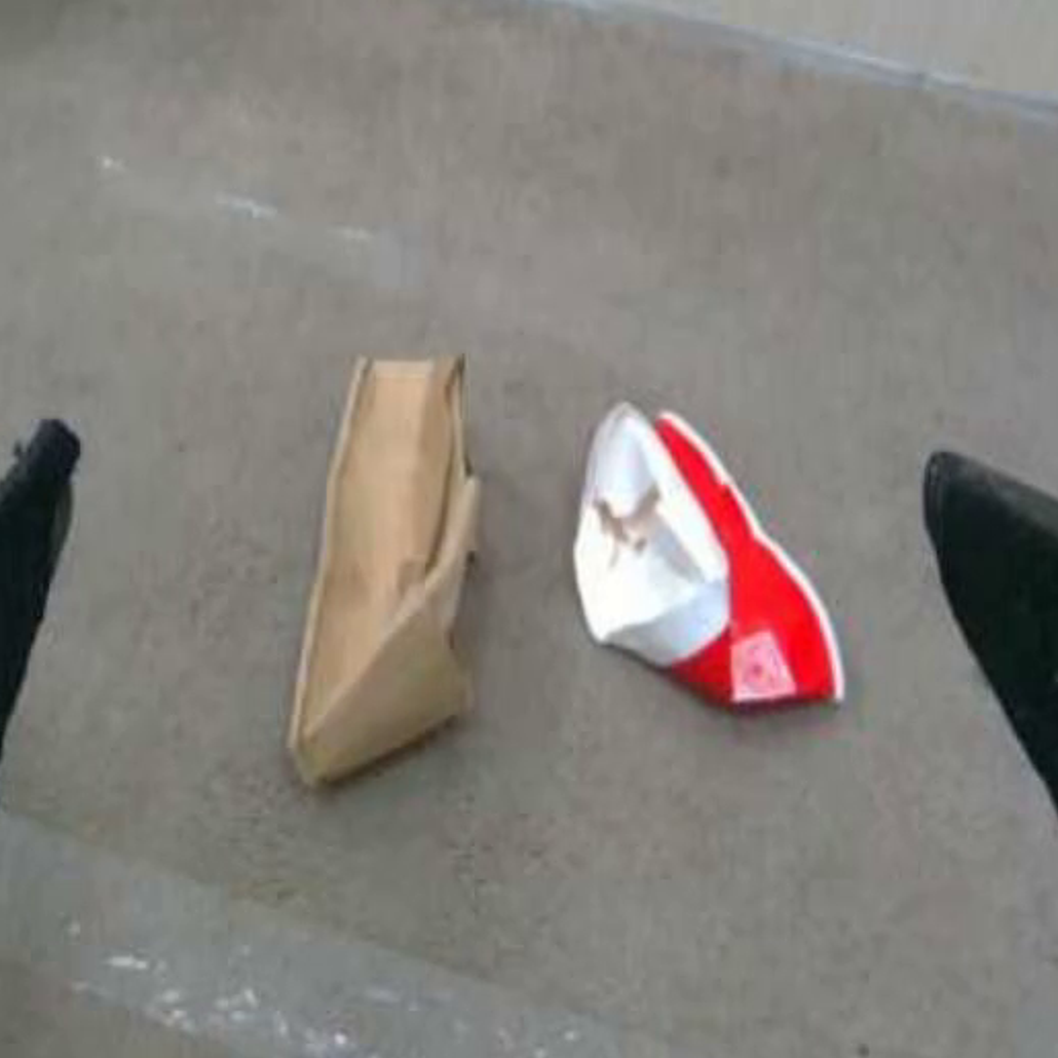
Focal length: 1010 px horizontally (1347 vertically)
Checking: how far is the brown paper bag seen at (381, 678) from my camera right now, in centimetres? 42.9 centimetres
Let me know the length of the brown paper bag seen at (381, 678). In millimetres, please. 183 millimetres
